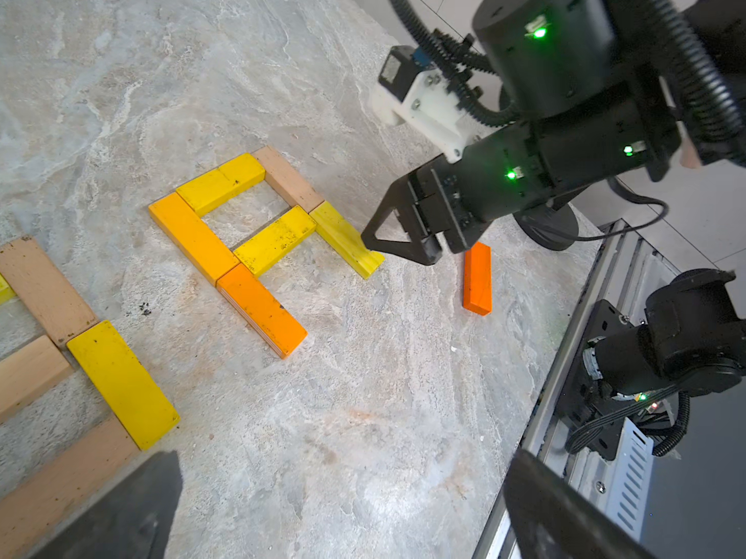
> Please report the distance between the lens and the yellow block at <136, 400>. Measure in mm.
238 mm
> whats the distance to the orange block at <239, 285> from the gripper fingers
Measure in mm.
227 mm
> How far must I translate sideways so my jaws align with the yellow block at <136, 400>? Measure in mm.
Left by 142 mm
